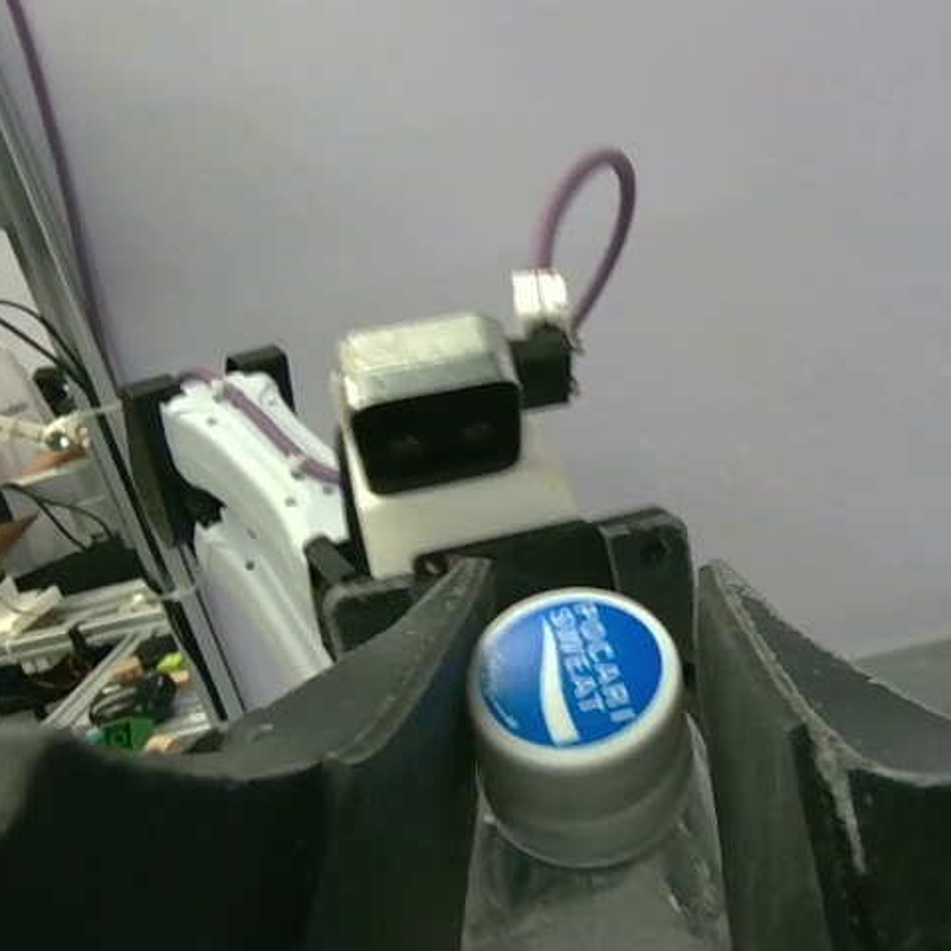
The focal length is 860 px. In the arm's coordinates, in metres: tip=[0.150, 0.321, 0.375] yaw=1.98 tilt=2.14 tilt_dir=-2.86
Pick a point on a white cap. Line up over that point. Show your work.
White cap: at (575, 682)
Going straight down, the gripper lands: below the image
Gap right in the image ≈ -0.001 m
Gap up in the image ≈ -0.041 m, after correcting for the viewing angle (in raw pixels, the point is above the landing spot)
Image right, in the arm's axes = (cos(yaw), sin(yaw)) = (cos(1.98), sin(1.98)) = (-0.398, 0.917)
Image up, in the arm's axes = (-sin(yaw), cos(yaw)) = (-0.917, -0.398)
Move = gap right · image right + gap up · image up = -0.001 · (-0.398, 0.917) + (-0.041) · (-0.917, -0.398) = (0.038, 0.015) m
New position = tip + move = (0.150, 0.321) + (0.038, 0.015) = (0.188, 0.336) m
Length of the move = √(0.038² + 0.015²) = 0.041 m
Lined up to begin with (within 0.02 m)? 0.041 ≥ 0.02, so no
